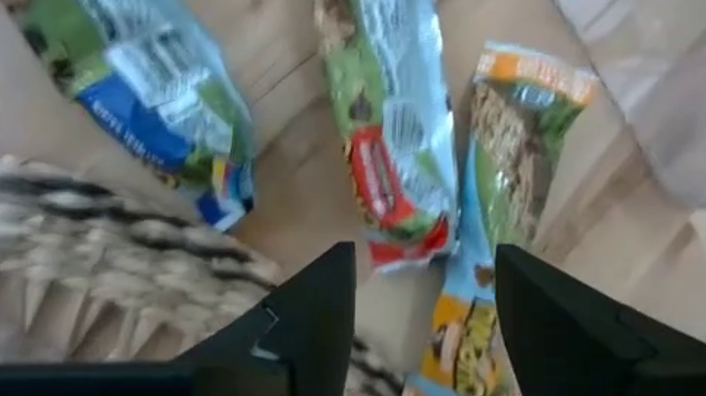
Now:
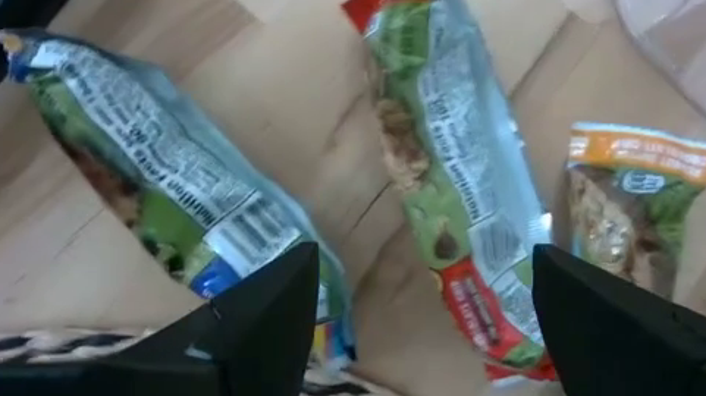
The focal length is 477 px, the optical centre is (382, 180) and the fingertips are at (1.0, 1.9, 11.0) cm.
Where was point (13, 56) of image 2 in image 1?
out of view
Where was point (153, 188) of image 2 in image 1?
out of view
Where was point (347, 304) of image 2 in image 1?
[250, 155]
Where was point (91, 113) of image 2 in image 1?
out of view
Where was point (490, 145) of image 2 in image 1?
[412, 37]
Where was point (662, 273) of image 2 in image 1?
[541, 174]
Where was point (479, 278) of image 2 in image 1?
[385, 150]
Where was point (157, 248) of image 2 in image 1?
[44, 45]
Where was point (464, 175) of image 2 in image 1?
[386, 52]
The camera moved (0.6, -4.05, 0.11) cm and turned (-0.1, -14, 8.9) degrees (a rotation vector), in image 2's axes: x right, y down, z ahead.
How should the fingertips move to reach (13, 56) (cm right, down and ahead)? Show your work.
In image 1: out of view, so can't triangulate
Depth by eye ≈ 12.3 cm
Right of the camera = (x - centre x) · depth / focal length = (13 - 382) · 12.3 / 477 = -9.5 cm
Down from the camera = (y - centre y) · depth / focal length = (56 - 180) · 12.3 / 477 = -3.2 cm
From the fingertips = (right, down, depth) - fingertips = (-9.5, -3.2, 12.3) - (1.0, 1.9, 11.0) = (-10.5, -5.1, 1.3) cm
Between the fingers? no
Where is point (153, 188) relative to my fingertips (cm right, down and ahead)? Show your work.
In image 1: out of view, so can't triangulate
Depth by eye ≈ 12.7 cm
Right of the camera = (x - centre x) · depth / focal length = (153 - 382) · 12.7 / 477 = -6.1 cm
Down from the camera = (y - centre y) · depth / focal length = (188 - 180) · 12.7 / 477 = 0.2 cm
From the fingertips = (right, down, depth) - fingertips = (-6.1, 0.2, 12.7) - (1.0, 1.9, 11.0) = (-7.1, -1.7, 1.7) cm
Between the fingers? no
